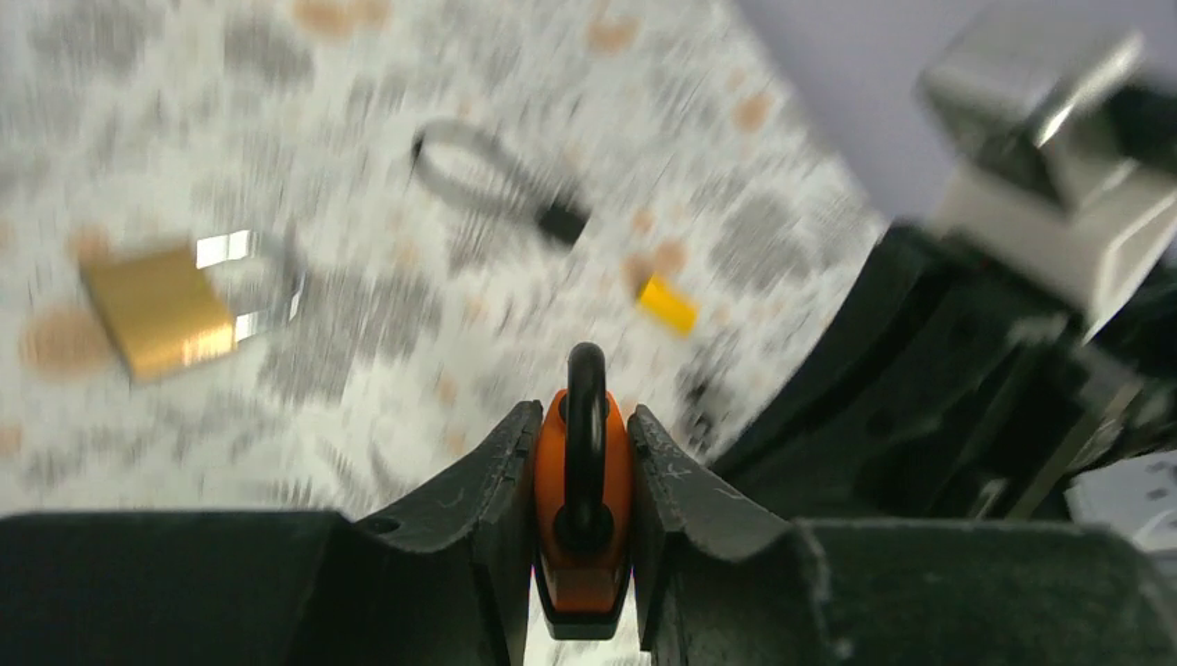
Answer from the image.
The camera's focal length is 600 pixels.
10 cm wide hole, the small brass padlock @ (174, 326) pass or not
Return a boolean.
True
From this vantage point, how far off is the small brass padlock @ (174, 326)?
30.4 cm, roughly.
